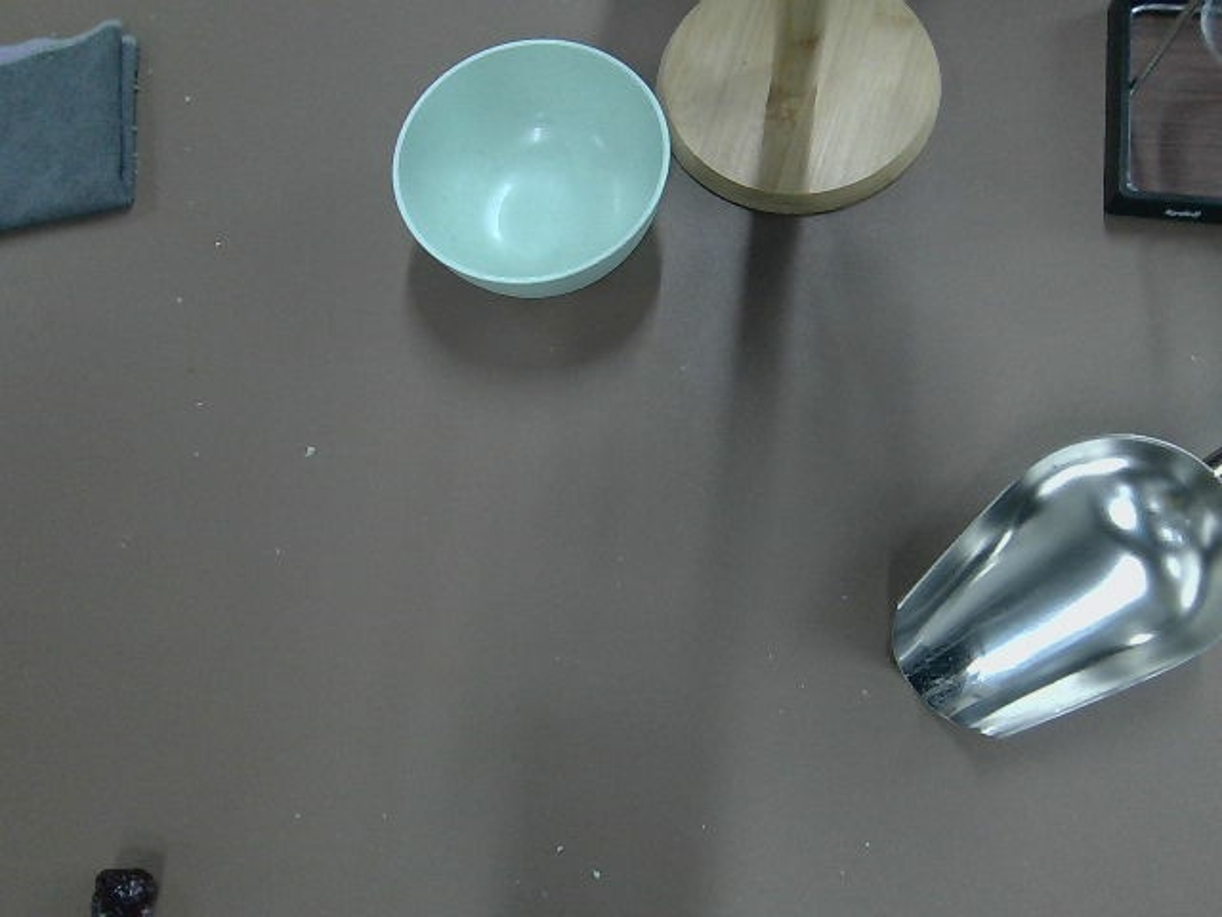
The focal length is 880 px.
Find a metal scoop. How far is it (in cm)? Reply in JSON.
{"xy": [1079, 587], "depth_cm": 37.1}
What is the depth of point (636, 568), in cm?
41.9
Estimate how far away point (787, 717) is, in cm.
39.5
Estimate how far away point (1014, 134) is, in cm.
45.9
